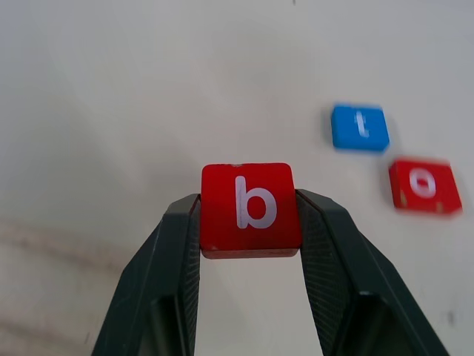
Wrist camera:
[request] Spin the picture a full turn in its own plane. Which side of the red block at 249,211 is the blue block at 359,126 on then, right or left?
[reply] right
[request] Which way in the image would the blue block at 359,126 need to slide to cover the red block at 249,211, left or right?
[reply] left
[request] If the gripper ignored the item closer to the image's top edge, which of the red block at 249,211 or the blue block at 359,126 would it pick?
[reply] the red block
